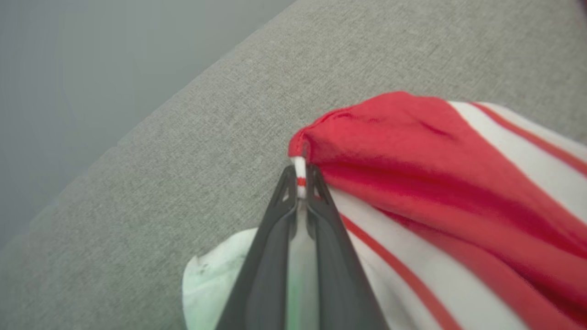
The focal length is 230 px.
What depth does the camera see the point at (140,169) at?
=> about 0.114 m
Measure the point at (181,140) to the point at (153,270), straight line.
=> about 0.063 m
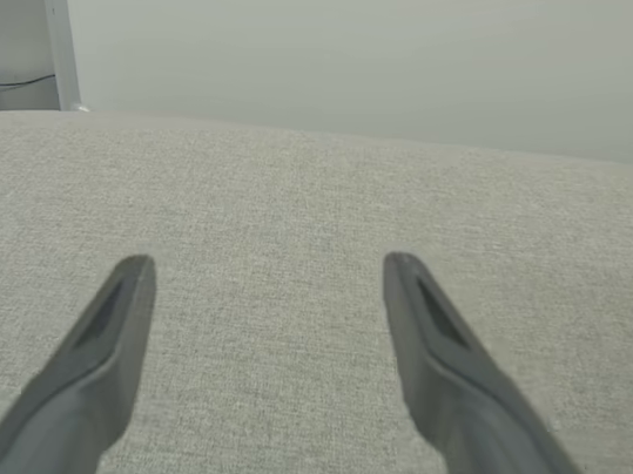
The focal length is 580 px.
What depth does the camera see the point at (291,354) at?
=> about 0.244 m
Measure the point at (320,90) to the point at (419,80), straight line.
=> about 0.111 m
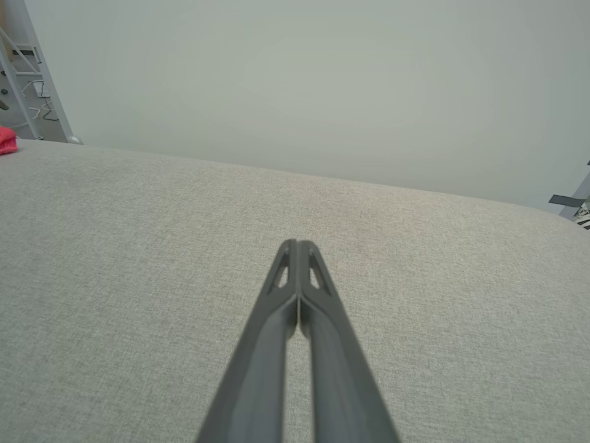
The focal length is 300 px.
What depth does the camera see the point at (433,367) at?
=> about 0.227 m
Measure the point at (562,354) to the point at (329,24), straight line.
=> about 0.539 m
